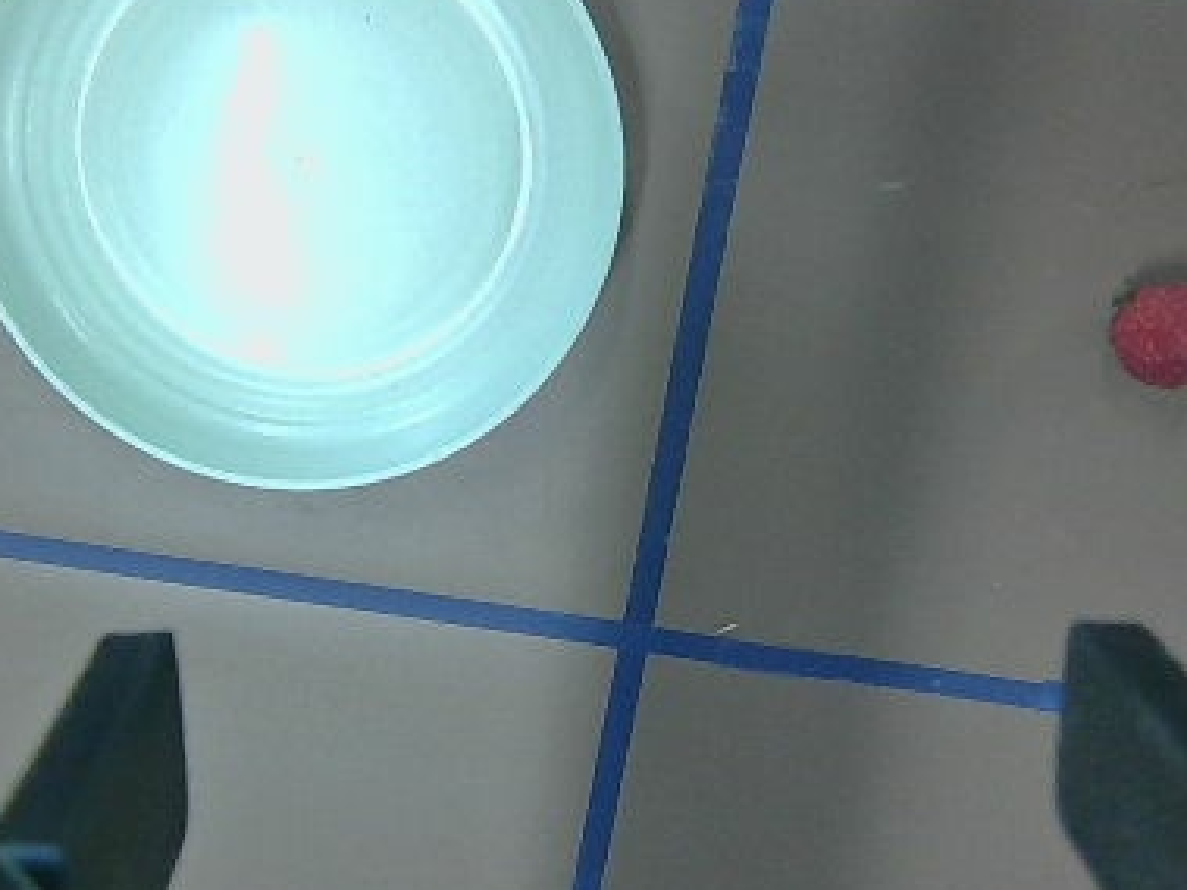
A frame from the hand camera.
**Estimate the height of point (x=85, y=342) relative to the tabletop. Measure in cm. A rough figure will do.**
2

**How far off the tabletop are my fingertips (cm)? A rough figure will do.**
30

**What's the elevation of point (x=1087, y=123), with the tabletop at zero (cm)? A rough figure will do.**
0

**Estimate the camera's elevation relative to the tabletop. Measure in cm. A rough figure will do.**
44

